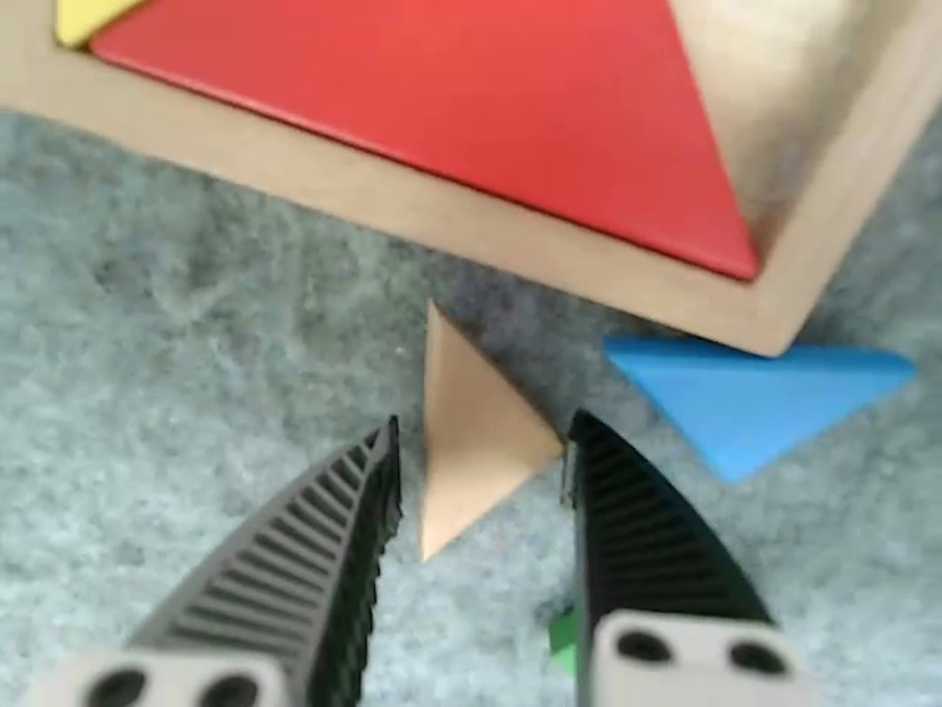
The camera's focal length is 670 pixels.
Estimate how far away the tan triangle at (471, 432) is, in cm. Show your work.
True span ≈ 2.3 cm
Opposite edges: (424, 431), (556, 435)
Span in pixels = √((556 − 424)² + (435 − 431)²) = 132 px
Depth = focal length × true span ÷ span in pixels = 670 × 2.3 ÷ 132 = 11.7 cm
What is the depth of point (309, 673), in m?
0.074
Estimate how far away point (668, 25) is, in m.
0.088
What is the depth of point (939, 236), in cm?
11.1
